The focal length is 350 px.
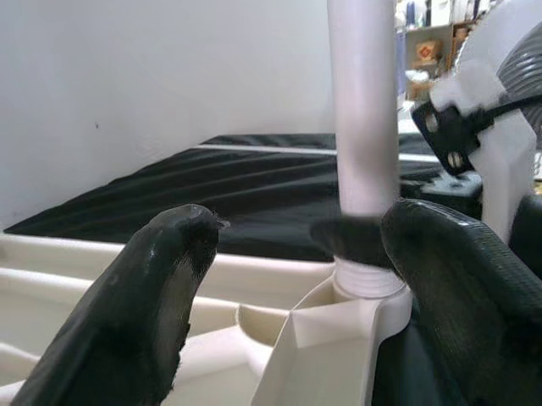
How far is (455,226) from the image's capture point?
7.4cm

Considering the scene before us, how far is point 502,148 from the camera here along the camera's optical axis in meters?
0.139

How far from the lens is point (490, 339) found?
61 mm

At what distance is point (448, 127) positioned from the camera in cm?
14.7

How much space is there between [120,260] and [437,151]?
0.143 metres

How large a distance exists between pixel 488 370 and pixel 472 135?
0.108 m

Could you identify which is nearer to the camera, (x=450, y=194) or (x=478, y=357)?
(x=478, y=357)

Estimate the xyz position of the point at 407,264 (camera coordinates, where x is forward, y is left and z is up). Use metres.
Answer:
(0.090, -0.034, -0.015)

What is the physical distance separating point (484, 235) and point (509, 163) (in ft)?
0.289

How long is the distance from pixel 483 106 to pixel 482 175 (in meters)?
0.029

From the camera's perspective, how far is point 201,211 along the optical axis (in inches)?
3.71

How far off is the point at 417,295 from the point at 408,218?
0.064 ft

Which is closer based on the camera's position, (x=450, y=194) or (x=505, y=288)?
(x=505, y=288)

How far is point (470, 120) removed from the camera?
14.2 cm

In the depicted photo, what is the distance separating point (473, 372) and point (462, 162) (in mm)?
107

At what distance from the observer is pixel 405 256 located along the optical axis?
0.298 feet

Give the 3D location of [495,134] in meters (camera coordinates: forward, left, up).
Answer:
(0.140, -0.089, 0.029)

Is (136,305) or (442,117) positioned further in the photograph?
(442,117)

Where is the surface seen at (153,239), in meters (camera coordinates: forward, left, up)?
(0.071, 0.025, -0.007)

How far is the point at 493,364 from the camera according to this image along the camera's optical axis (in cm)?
6.2

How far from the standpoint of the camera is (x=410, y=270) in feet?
0.291
